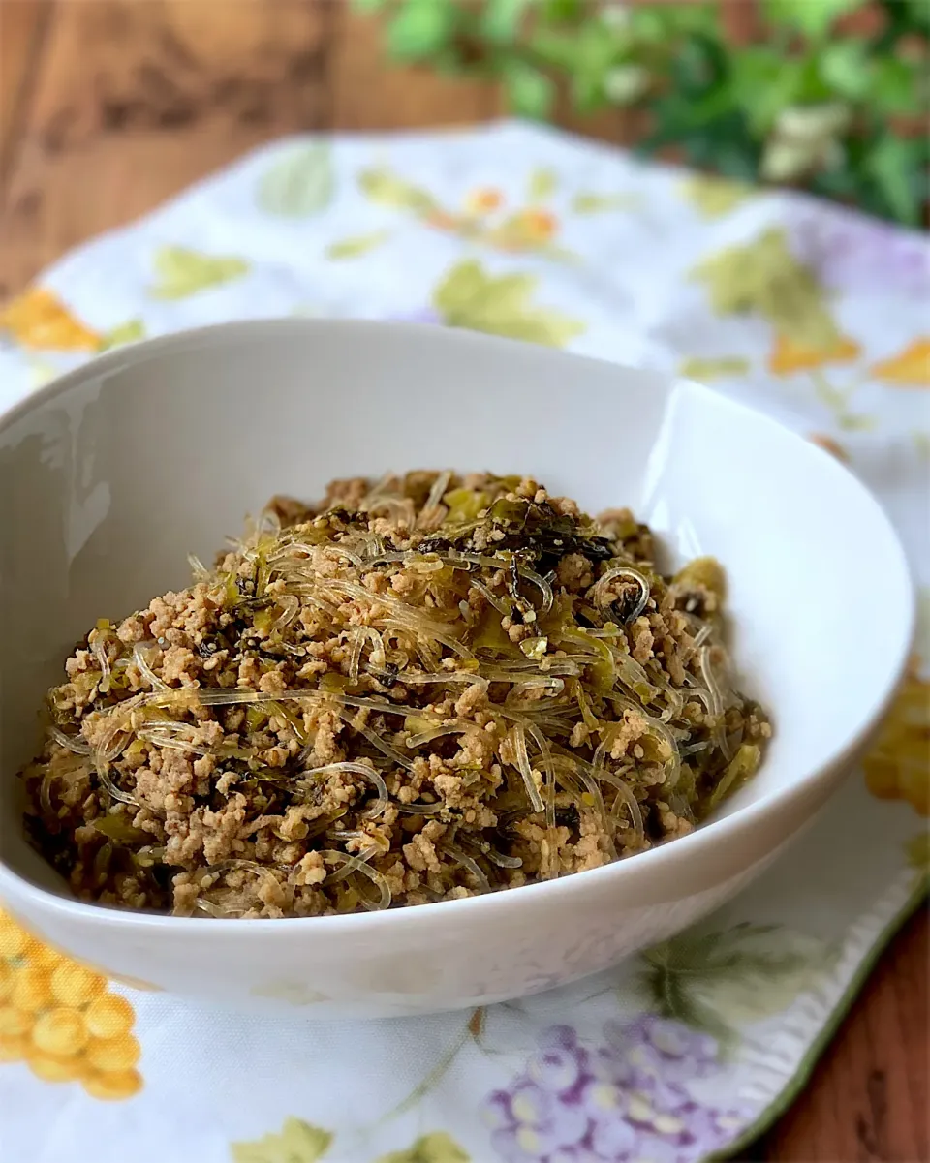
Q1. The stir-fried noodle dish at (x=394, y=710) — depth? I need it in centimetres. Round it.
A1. 34 centimetres

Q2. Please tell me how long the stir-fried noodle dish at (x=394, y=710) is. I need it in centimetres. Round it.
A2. 14 centimetres

